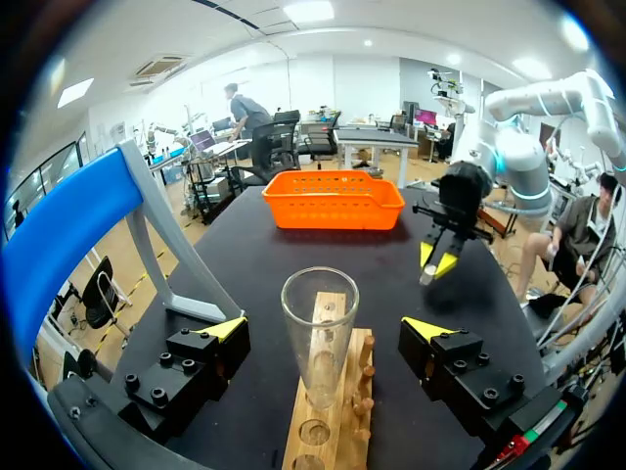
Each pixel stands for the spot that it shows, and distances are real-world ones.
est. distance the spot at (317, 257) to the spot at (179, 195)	367.8 cm
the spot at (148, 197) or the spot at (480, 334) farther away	the spot at (480, 334)
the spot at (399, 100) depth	389.8 cm
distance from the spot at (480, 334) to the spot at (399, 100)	542.4 cm
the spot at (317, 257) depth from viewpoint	38.0 cm
